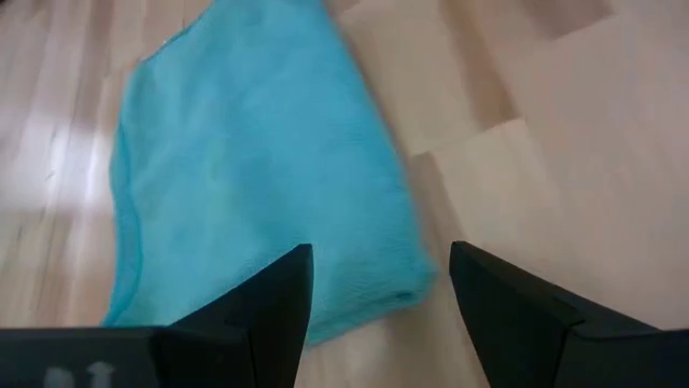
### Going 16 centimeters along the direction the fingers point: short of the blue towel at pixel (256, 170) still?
No.

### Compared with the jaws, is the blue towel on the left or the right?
Left, no doubt.

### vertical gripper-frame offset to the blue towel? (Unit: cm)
It's 0.9 centimeters up.

